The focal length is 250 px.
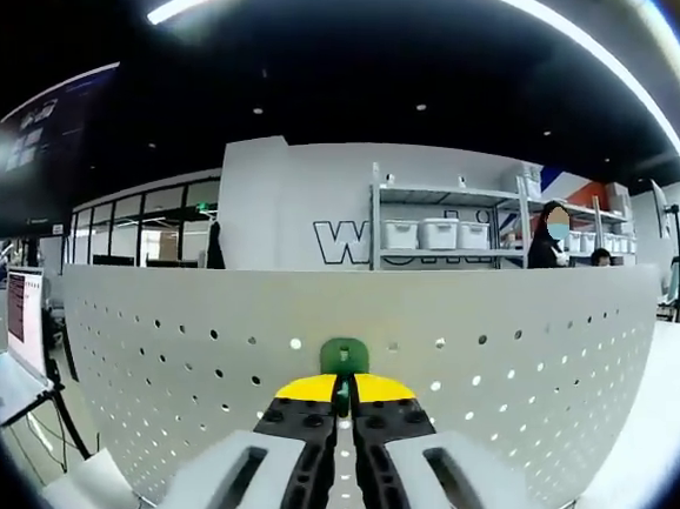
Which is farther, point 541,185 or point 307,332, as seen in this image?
point 541,185

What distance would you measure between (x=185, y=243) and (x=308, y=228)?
2069 mm

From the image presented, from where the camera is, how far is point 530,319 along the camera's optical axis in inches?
4.39

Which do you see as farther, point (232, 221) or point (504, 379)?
point (232, 221)

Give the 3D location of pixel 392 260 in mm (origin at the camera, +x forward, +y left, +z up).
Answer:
(2558, -546, -61)

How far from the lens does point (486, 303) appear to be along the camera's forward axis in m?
0.115

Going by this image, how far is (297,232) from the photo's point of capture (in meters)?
2.601

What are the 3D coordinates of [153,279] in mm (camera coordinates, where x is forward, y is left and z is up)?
(133, 126, -16)

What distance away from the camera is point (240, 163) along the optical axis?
8.318 feet

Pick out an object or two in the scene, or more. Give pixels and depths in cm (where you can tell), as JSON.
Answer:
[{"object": "monitor", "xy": [21, 309]}, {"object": "person", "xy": [557, 236]}, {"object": "green hook", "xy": [345, 355], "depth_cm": 11.7}, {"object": "pegboard", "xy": [187, 356], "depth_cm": 12.9}]

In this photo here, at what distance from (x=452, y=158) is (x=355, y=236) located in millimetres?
1519

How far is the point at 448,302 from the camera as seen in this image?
0.384 ft

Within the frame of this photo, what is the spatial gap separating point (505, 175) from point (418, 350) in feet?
10.424

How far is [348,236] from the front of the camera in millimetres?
2629

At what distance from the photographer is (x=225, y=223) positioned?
2.481 metres

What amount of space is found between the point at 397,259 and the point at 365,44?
2.098 metres

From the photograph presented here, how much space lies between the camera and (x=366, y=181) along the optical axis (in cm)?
262.4

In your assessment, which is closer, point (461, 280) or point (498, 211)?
point (461, 280)
